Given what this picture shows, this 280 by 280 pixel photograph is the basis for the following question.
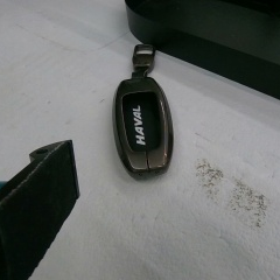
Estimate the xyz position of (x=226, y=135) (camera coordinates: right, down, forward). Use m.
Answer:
(0.063, -0.003, 0.178)

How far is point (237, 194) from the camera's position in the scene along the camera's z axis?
0.149 metres

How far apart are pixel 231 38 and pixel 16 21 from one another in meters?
0.252

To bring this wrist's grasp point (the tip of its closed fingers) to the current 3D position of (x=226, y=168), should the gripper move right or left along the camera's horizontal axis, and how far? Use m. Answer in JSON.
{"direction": "right", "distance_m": 0.036}

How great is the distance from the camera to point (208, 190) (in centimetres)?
15.3

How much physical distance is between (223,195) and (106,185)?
73mm

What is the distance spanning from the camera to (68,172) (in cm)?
8.9

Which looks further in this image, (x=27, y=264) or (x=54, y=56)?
(x=54, y=56)

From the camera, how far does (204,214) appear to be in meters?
0.145

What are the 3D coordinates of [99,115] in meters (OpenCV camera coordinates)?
(-0.031, -0.020, 0.204)

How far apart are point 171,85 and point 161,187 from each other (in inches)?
3.86

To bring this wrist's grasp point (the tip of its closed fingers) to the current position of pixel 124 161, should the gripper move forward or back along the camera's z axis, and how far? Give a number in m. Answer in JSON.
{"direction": "forward", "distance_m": 0.050}

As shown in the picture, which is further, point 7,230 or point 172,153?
point 172,153

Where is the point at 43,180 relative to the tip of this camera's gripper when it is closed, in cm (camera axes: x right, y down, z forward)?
(-4.8, 0.5, -3.6)

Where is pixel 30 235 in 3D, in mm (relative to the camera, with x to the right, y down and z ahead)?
(-28, 25, 68)

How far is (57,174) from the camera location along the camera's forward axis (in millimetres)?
82

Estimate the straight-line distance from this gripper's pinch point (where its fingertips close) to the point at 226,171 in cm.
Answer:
6.2

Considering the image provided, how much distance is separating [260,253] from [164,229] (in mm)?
52

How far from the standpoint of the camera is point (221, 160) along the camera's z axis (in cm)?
16.6

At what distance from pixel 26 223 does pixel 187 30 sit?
0.262 metres

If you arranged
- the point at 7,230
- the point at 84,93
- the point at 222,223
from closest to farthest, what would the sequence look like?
1. the point at 7,230
2. the point at 222,223
3. the point at 84,93

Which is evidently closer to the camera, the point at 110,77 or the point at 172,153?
the point at 172,153

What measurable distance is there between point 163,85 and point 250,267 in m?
0.152

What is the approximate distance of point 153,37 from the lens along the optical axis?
0.809 feet

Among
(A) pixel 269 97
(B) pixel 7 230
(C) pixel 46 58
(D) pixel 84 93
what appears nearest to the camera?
(B) pixel 7 230

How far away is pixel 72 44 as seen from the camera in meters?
0.274

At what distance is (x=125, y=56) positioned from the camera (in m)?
0.252
